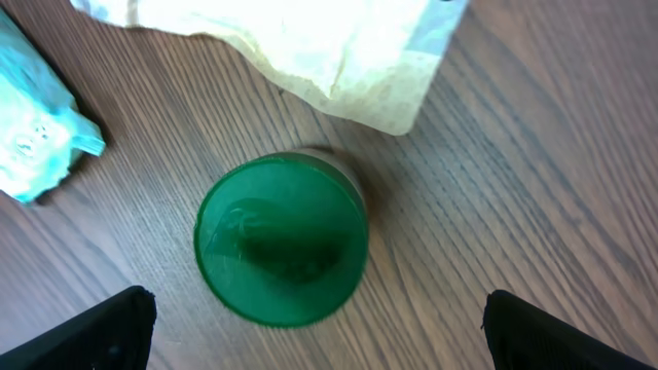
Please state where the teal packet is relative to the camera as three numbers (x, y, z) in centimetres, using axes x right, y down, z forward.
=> (-16.0, -2.9, 19.1)
